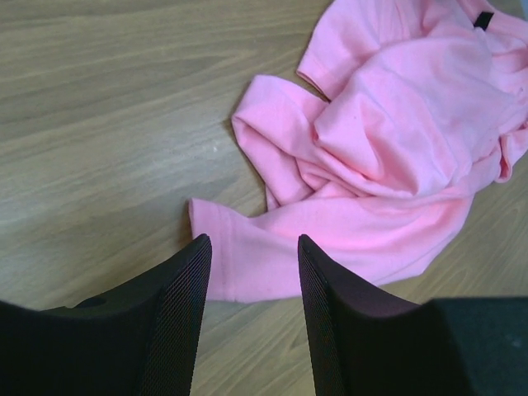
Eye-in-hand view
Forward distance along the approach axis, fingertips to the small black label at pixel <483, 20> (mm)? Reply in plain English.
344 millimetres along the approach axis.
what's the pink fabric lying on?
The pink fabric is lying on a wood-grain surface.
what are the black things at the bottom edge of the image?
the gripper's two fingers
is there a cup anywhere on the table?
no, no cup in view
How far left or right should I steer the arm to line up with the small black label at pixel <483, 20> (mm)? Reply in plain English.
Approximately 277 millimetres right.
